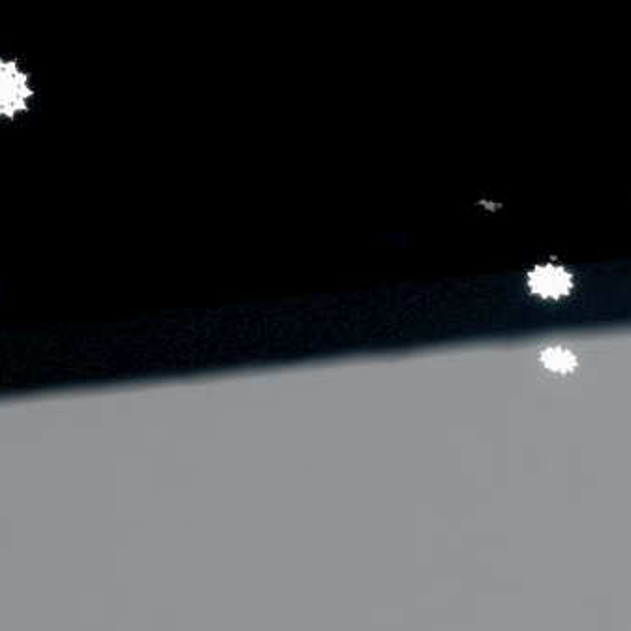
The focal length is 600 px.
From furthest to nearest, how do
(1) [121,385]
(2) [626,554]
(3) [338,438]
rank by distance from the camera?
(1) [121,385]
(3) [338,438]
(2) [626,554]

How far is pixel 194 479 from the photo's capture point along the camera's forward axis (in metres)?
2.67

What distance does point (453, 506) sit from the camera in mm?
2570

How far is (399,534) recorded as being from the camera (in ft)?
8.12

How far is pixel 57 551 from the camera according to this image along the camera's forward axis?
2413mm

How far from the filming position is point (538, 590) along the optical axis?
7.62ft

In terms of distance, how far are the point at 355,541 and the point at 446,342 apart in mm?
1233

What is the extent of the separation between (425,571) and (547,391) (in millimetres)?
1138

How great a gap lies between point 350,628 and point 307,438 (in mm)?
893

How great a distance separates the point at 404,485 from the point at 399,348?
824mm

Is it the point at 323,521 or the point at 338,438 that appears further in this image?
the point at 338,438

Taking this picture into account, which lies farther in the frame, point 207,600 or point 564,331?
point 564,331

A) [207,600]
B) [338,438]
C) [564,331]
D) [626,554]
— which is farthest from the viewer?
[564,331]

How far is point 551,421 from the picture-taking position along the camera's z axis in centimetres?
288

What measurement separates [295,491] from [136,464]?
77 centimetres

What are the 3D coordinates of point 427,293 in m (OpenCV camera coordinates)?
(0.62, -0.10, 3.54)

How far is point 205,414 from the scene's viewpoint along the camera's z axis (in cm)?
295

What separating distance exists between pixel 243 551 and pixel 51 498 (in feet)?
3.10

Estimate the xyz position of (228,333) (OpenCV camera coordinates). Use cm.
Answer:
(-50, 11, 334)

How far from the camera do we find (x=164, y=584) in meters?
2.31

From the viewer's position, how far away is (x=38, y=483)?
265cm

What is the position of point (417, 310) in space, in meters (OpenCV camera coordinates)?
(0.55, 0.00, 3.45)

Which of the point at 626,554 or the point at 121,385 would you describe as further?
the point at 121,385
